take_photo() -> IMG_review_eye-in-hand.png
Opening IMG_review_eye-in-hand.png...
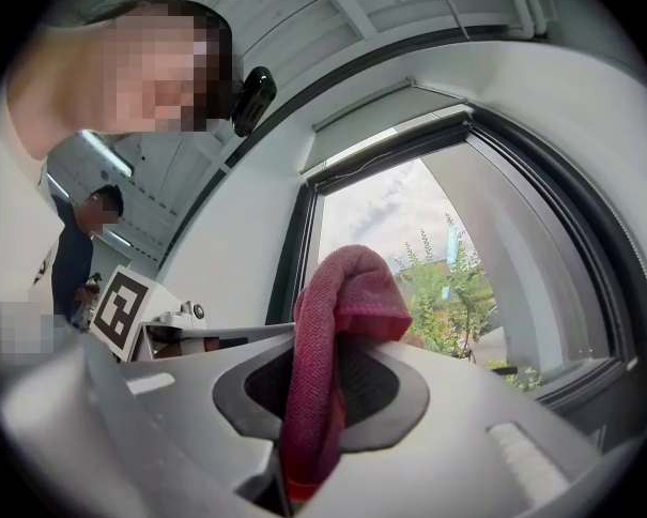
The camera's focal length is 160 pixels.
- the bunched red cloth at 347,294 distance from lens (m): 0.085
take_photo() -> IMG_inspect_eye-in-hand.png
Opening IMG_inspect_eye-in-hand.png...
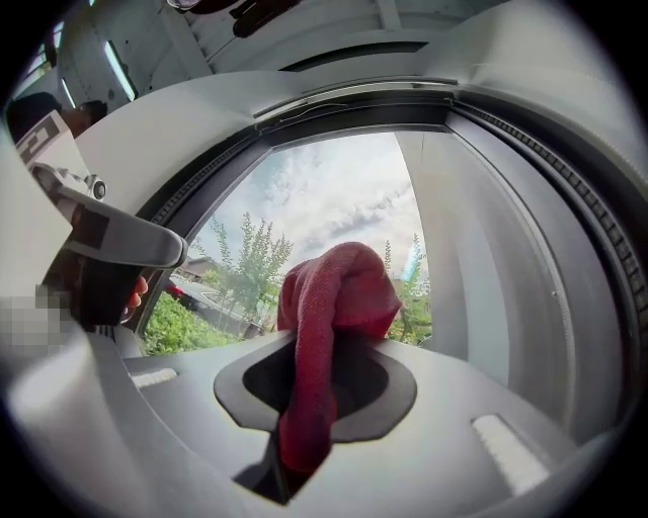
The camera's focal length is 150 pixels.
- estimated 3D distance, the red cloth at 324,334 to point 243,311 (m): 3.655
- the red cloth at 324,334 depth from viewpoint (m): 0.072
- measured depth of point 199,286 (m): 2.952
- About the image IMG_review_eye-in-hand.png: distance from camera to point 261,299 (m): 0.370
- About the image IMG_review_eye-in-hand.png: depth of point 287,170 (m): 0.589
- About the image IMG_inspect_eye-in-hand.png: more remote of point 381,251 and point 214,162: point 381,251
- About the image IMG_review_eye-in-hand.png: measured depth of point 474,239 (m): 0.852
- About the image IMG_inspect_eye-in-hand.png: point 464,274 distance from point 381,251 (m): 2.044
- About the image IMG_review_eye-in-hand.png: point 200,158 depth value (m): 1.450
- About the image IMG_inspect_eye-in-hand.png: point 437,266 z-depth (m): 0.695
